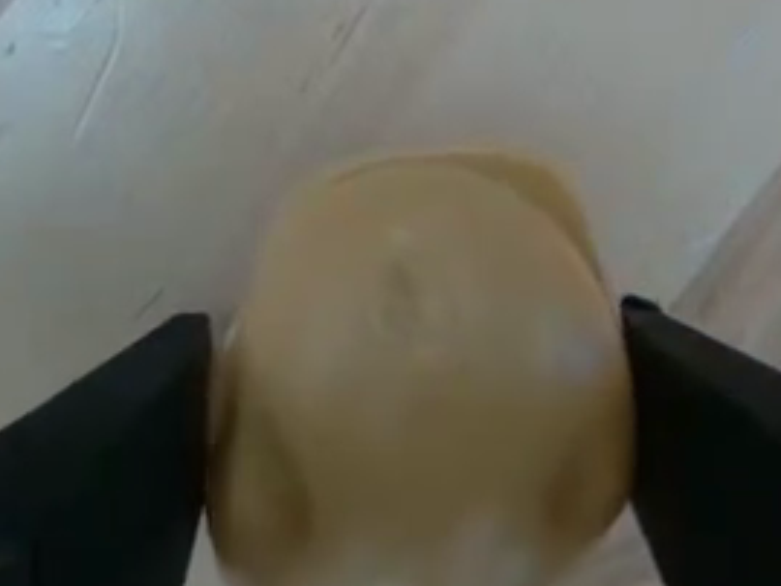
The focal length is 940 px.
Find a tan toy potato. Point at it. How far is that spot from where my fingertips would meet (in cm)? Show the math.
Where the fingertips would meet: pixel (404, 352), depth ≈ 11.0 cm
Tan toy potato: pixel (419, 384), depth ≈ 8.8 cm
Ahead = object depth − fingertip depth = 8.8 − 11.0 = -2.2 cm
Right of the fingertips ≈ -0.1 cm
Down from the fingertips ≈ -0.1 cm
Total distance = √(ahead² + right² + down²) = √((-2.2)² + (-0.1)² + (-0.1)²) = 2.2 cm
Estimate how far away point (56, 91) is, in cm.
11.3
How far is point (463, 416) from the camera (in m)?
0.088
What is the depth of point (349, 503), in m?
0.088
